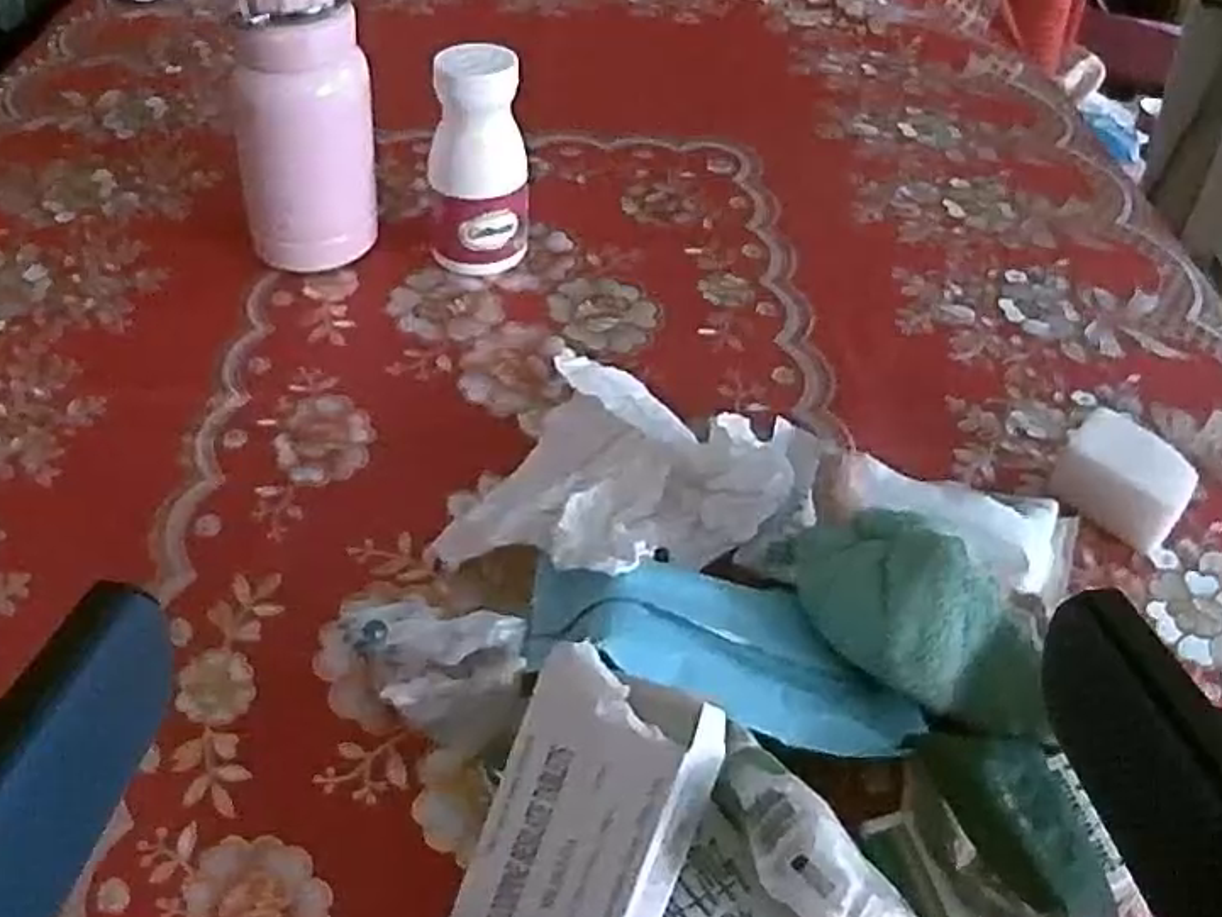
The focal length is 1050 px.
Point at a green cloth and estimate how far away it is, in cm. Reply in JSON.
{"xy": [900, 587], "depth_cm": 30.0}
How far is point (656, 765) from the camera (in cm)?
23.5
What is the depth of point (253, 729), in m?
0.310
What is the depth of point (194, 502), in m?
0.387
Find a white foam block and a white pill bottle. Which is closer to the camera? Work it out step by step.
White foam block: pixel (1126, 480), depth ≈ 38.4 cm
White pill bottle: pixel (477, 166), depth ≈ 48.8 cm
Compare the depths: 38.4 < 48.8
Answer: white foam block
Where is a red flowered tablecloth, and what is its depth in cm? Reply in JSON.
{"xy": [790, 158], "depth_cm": 64.1}
